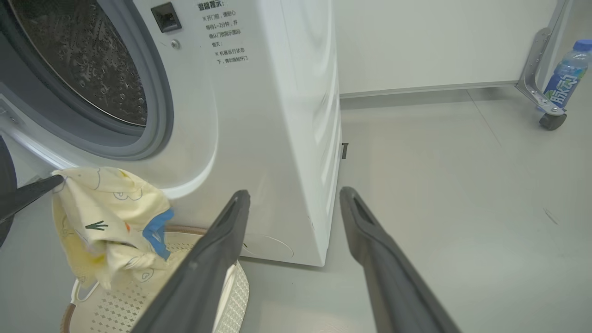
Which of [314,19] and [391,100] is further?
[391,100]

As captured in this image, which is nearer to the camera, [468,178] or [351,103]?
[468,178]

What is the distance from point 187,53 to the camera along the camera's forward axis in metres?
0.214

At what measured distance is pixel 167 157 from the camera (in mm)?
341

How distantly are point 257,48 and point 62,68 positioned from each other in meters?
0.428

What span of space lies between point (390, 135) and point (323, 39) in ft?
1.429

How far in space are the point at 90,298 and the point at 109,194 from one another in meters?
0.308

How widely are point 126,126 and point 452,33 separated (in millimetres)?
808

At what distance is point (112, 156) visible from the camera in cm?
36.6

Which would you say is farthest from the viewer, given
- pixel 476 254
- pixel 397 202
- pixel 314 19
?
pixel 397 202

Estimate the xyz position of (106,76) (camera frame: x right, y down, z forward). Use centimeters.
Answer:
(-34.5, -16.5, 40.7)

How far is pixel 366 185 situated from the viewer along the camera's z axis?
1.947 feet

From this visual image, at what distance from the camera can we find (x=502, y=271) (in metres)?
0.388

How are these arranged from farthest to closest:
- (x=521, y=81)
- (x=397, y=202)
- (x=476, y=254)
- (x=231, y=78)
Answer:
(x=521, y=81) > (x=397, y=202) > (x=476, y=254) > (x=231, y=78)

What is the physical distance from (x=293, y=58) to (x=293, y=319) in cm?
42.9

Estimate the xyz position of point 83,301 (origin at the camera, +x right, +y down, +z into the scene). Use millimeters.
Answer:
(-383, 250, 392)

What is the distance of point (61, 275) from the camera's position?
57.2 cm

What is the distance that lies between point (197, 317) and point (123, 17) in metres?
0.263

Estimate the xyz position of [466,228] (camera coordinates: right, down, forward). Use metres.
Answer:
(0.362, 0.133, 0.459)

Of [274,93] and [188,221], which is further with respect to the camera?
[188,221]

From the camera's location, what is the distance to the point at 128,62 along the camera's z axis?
403 mm

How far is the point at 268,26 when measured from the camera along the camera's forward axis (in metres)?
0.171

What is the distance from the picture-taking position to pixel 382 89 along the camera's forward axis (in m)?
0.736
